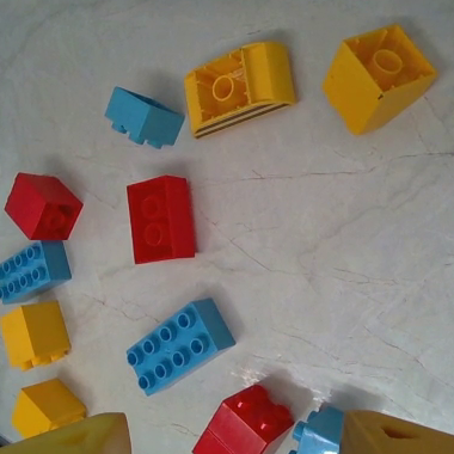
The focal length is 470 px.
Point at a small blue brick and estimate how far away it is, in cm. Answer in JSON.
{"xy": [196, 333], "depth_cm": 26.4}
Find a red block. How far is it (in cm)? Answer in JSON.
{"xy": [235, 447], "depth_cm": 23.7}
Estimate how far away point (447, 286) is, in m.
0.21
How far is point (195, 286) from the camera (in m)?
0.29
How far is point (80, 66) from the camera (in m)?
0.33
